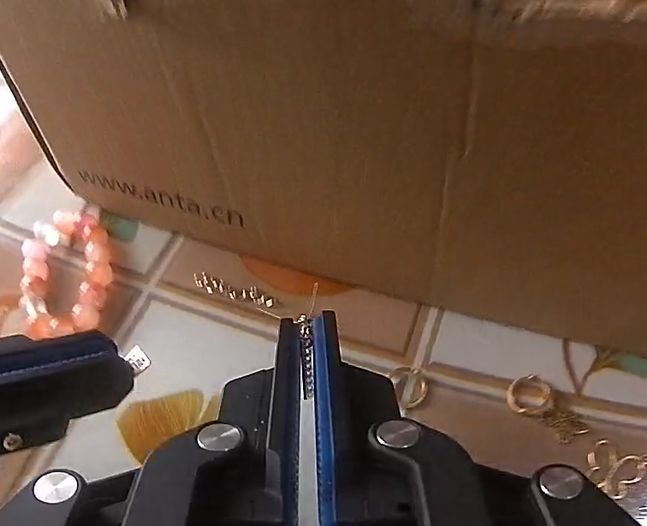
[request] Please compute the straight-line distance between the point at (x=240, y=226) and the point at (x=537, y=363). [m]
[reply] Just about 0.105 meters.
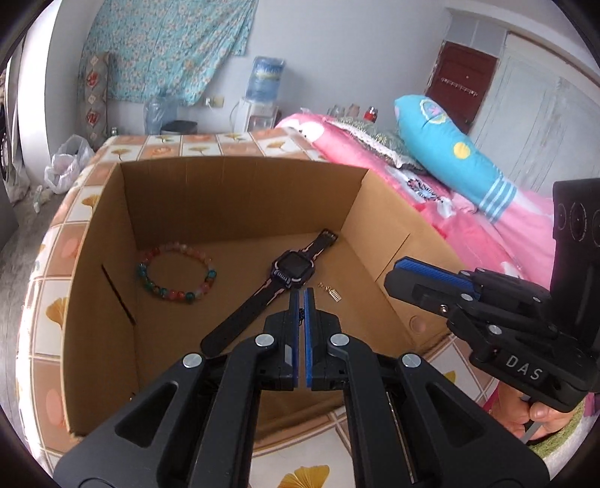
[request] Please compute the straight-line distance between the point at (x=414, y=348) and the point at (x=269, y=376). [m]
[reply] Just about 0.237 meters.
